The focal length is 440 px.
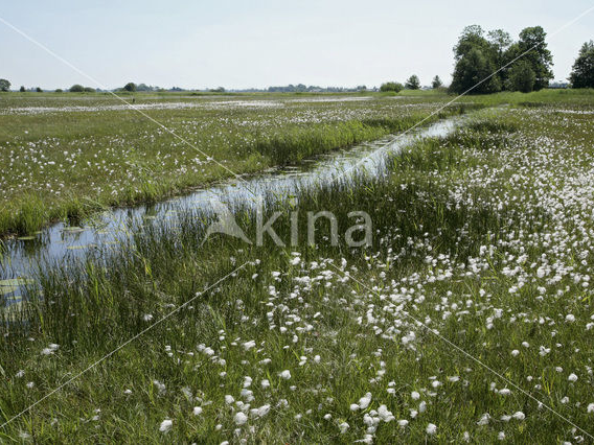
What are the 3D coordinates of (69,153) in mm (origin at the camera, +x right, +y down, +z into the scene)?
(-8460, -2587, 16246)

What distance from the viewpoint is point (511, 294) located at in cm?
551

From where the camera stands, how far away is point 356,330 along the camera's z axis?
193 inches

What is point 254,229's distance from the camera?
26.6 ft

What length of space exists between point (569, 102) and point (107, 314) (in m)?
54.2

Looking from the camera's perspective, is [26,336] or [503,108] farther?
[503,108]

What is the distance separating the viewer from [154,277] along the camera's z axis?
6.50m

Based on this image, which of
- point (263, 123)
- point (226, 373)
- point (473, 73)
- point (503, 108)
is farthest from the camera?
point (473, 73)

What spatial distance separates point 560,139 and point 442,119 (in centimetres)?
1539

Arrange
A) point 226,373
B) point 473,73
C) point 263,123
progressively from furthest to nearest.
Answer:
1. point 473,73
2. point 263,123
3. point 226,373

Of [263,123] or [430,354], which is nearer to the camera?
[430,354]

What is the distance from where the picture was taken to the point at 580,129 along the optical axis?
21.5 m

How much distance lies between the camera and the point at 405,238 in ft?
26.3

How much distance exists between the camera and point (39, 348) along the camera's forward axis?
4601 millimetres

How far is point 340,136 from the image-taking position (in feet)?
69.1

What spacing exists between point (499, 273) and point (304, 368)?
349 centimetres

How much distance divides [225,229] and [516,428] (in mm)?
5827

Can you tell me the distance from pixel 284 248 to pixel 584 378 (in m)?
4.32

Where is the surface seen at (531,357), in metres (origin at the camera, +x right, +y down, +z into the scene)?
(2.20, 1.27, 4.17)

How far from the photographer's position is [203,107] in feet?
155

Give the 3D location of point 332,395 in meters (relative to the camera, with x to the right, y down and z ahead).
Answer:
(0.30, 1.46, 3.74)

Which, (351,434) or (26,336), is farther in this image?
(26,336)

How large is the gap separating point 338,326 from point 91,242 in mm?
5521
